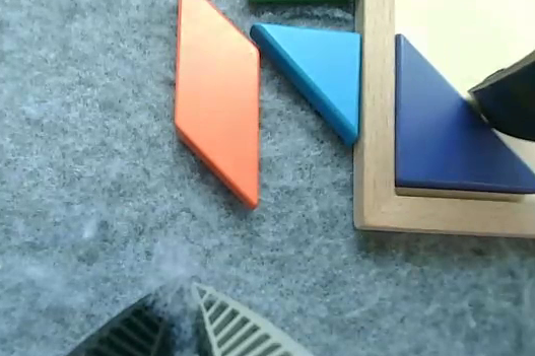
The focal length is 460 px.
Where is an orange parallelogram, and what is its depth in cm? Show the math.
Pixel: (216, 90)
Edges: (173, 92), (259, 93)
Apparent size = √((259 − 173)² + (93 − 92)²) = 86 px
True size ≈ 2.5 cm
Depth = focal length × true size / apparent size = 460 × 2.5 / 86 = 13.4 cm
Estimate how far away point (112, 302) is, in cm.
13.5
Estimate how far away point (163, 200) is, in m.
0.140
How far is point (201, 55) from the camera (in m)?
0.137
